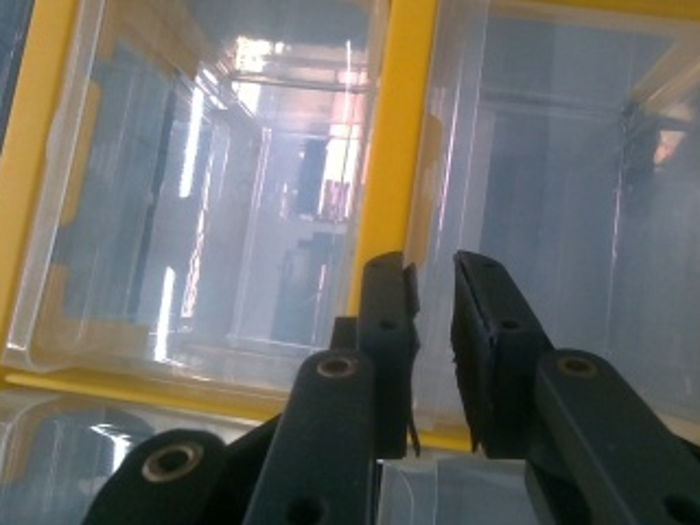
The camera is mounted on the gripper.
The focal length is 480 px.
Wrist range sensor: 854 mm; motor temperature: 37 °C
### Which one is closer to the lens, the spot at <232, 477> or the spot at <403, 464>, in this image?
spot at <232, 477>

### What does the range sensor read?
The wrist range sensor reads 854 mm.

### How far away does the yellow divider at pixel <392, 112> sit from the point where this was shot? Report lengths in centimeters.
10

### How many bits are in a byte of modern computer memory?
Eight bits

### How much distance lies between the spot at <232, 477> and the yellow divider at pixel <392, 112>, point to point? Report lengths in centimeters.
7

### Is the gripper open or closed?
Slightly open

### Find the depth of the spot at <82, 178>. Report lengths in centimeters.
12

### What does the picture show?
A black two-fingered gripper is in front of clear plastic bins set in a yellow frame.

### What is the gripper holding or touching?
Nothing that can be seen

